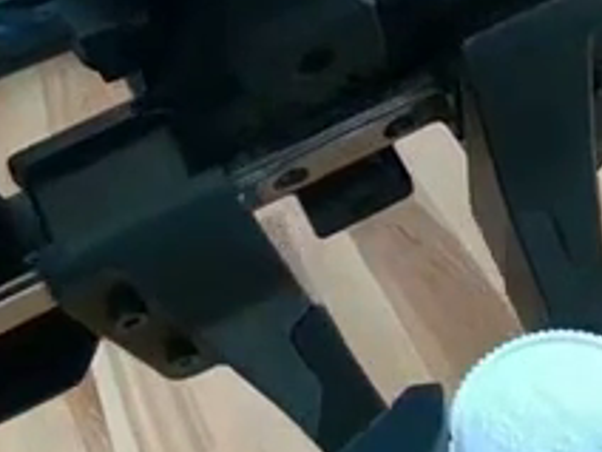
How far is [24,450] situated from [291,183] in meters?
0.30

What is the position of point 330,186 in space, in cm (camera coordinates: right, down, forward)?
(0.6, -0.7, 17.7)

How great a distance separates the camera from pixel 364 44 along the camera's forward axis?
15.3 cm

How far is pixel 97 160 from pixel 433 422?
0.265 feet

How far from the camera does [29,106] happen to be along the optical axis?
1.989 ft

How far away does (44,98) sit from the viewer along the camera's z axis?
60.7 centimetres

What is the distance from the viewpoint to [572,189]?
151mm

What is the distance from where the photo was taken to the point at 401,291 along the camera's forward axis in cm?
42.1

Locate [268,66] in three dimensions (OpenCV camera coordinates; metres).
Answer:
(-0.004, -0.025, 0.150)

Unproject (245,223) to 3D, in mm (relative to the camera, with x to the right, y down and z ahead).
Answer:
(-8, 0, 147)

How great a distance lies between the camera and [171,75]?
155mm

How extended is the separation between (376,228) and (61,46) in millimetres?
288

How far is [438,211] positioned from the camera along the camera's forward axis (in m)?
0.45

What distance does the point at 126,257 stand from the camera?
0.15 meters

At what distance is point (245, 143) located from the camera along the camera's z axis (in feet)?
0.51
